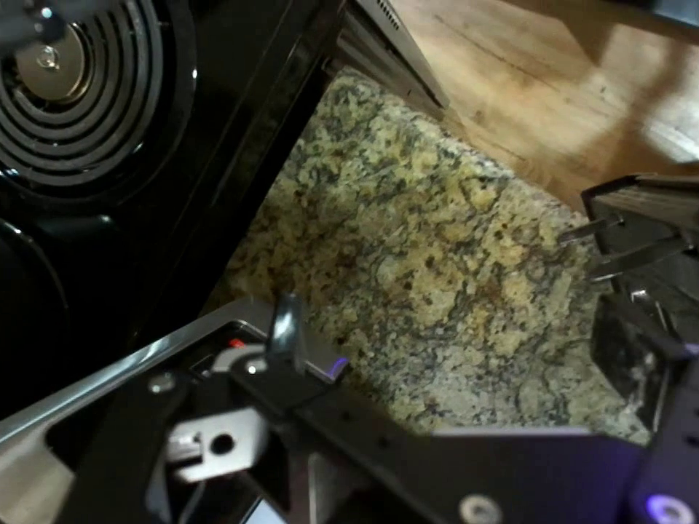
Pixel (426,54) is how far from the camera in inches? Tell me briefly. Depth: 48.1 inches.
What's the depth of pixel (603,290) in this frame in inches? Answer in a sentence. The camera is 15.5 inches from pixel (603,290).
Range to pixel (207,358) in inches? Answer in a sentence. The depth is 12.9 inches.
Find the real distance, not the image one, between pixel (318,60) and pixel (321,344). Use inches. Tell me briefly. About 8.6 inches apart.
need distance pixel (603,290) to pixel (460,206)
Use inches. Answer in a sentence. I get 4.8 inches.
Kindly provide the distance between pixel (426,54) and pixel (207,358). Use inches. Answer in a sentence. It comes to 42.3 inches.
